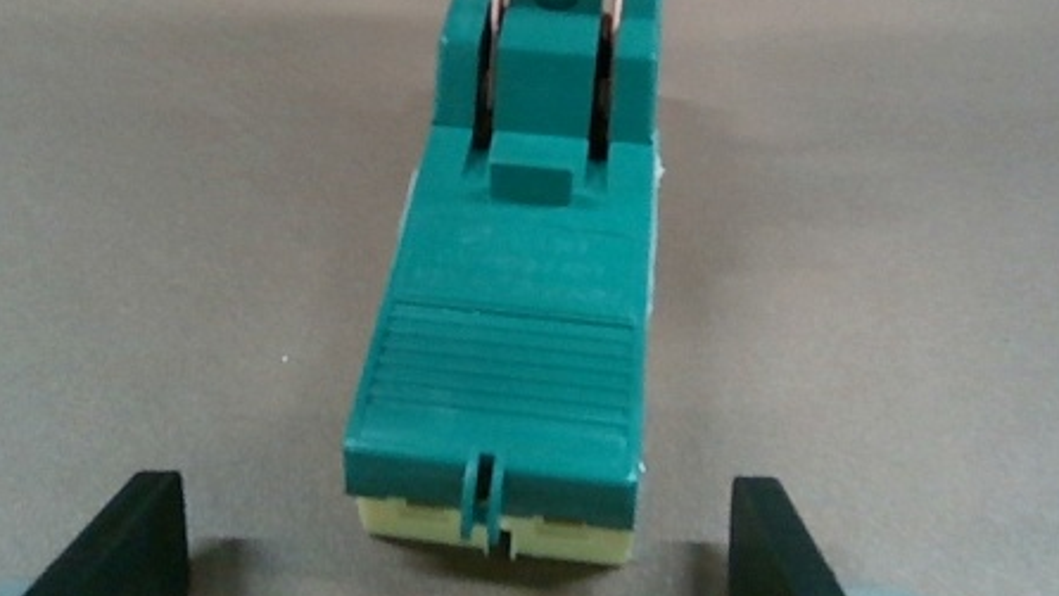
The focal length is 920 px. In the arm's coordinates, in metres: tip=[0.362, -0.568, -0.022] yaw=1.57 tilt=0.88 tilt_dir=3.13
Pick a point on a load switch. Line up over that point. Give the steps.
Load switch: pixel (511, 290)
Going straight down, the gripper lands at: (460, 531)
Offset right in the picture ~ 0.009 m
Offset up in the picture ~ 0.022 m
Picture right, in the arm's axes = (cos(yaw), sin(yaw)) = (cos(1.57), sin(1.57)) = (0.001, 1.000)
Picture up, in the arm's axes = (-sin(yaw), cos(yaw)) = (-1.000, 0.001)
Move = offset right * picture right + offset up * picture up = 0.009 * (0.001, 1.000) + 0.022 * (-1.000, 0.001) = (-0.022, 0.009) m
Target = tip + move = (0.362, -0.568) + (-0.022, 0.009) = (0.340, -0.559) m
Length of the move = sqrt((-0.022)**2 + 0.009**2) = 0.024 m
Lined up to begin with (within 0.02 m)? 0.024 >= 0.02, so no
